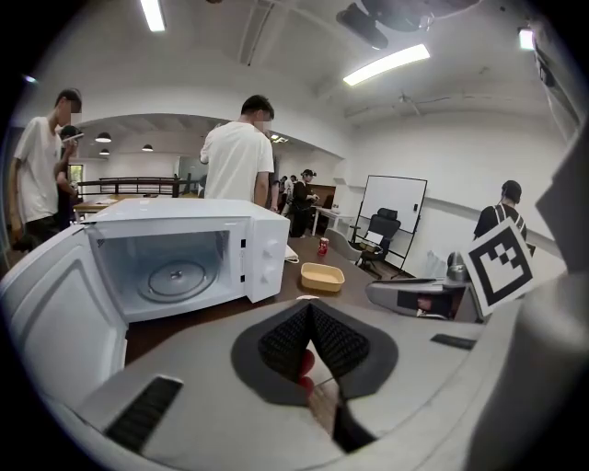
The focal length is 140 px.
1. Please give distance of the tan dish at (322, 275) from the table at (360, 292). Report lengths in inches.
6.6 inches
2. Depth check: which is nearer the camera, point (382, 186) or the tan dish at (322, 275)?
the tan dish at (322, 275)
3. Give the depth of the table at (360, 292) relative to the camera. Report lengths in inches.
19.6 inches
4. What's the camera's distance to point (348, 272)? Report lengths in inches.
25.1 inches
